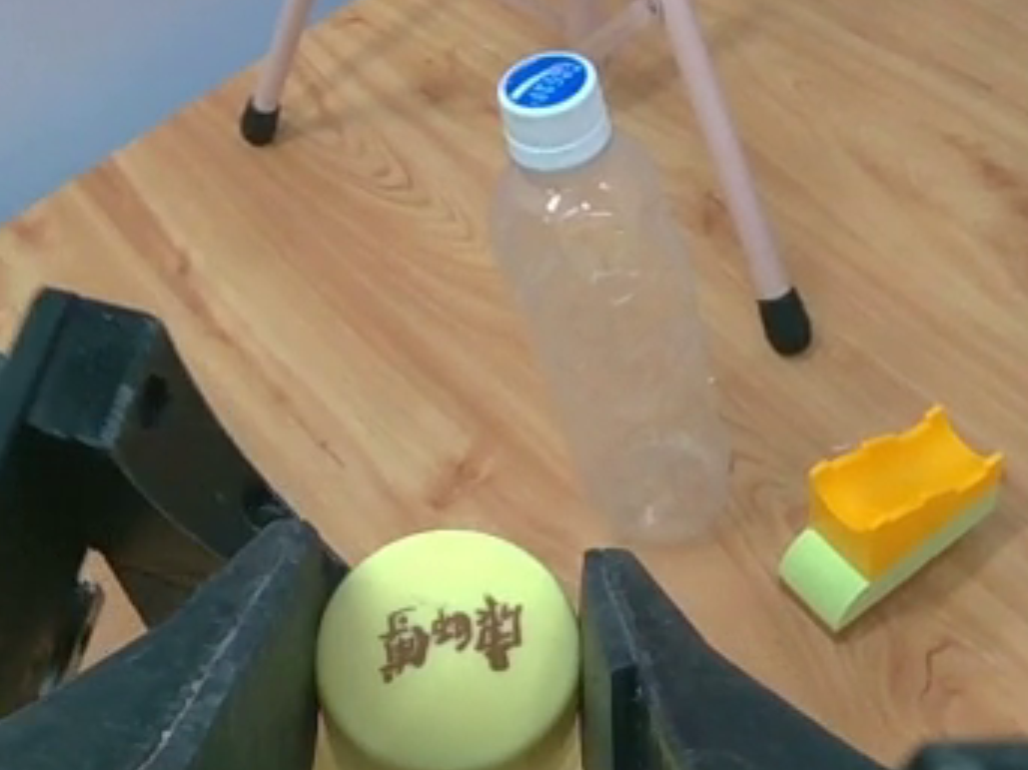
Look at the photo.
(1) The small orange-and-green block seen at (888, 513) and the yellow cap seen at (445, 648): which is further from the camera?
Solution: the small orange-and-green block
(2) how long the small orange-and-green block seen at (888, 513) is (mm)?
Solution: 85 mm
